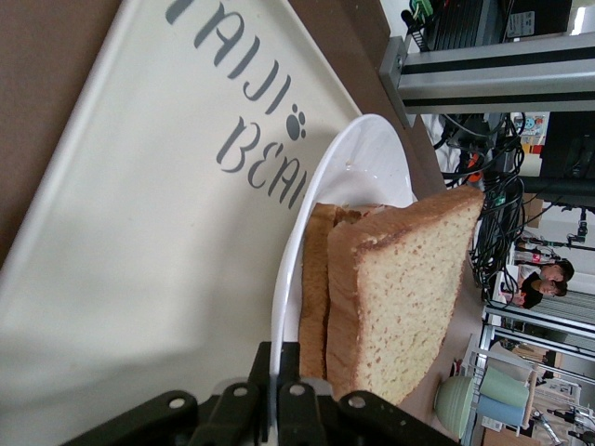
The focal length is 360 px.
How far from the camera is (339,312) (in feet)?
0.521

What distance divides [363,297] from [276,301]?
0.123 ft

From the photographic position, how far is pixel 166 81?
0.433ft

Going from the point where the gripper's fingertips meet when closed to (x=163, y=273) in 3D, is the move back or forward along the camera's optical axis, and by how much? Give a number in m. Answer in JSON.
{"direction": "back", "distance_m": 0.022}

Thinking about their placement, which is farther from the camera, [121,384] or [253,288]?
[253,288]

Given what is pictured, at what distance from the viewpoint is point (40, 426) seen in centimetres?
11.3

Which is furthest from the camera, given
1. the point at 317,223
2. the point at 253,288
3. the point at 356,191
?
the point at 356,191

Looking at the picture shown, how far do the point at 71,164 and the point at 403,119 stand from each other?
0.289 meters

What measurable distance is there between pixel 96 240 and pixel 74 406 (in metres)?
0.057

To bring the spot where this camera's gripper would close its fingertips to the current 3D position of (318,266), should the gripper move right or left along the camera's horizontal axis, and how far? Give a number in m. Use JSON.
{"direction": "right", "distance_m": 0.019}

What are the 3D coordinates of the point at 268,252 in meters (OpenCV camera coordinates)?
(-0.017, 0.014, 0.195)

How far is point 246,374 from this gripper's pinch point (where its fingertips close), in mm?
40

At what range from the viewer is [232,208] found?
0.169m

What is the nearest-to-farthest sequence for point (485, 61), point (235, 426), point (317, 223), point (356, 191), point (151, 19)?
1. point (235, 426)
2. point (151, 19)
3. point (317, 223)
4. point (356, 191)
5. point (485, 61)

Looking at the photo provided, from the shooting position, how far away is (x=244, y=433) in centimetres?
9.6

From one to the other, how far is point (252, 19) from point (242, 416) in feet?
0.525

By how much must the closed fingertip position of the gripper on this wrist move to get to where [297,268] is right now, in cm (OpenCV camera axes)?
(0.9, -4.3, 0.4)

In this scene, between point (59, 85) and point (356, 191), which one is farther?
point (356, 191)

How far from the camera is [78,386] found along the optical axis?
0.394ft

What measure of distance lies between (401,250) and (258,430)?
0.092 meters

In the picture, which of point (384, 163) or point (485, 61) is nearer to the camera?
point (384, 163)

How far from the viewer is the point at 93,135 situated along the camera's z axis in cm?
11.3

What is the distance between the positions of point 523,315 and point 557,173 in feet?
1.895

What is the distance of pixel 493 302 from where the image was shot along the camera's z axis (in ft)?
4.063

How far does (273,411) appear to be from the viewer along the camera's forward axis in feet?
0.442

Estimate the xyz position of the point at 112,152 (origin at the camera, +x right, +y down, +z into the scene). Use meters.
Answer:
(-0.063, -0.025, 0.119)

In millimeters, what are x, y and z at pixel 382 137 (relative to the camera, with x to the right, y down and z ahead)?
(45, -49, 197)
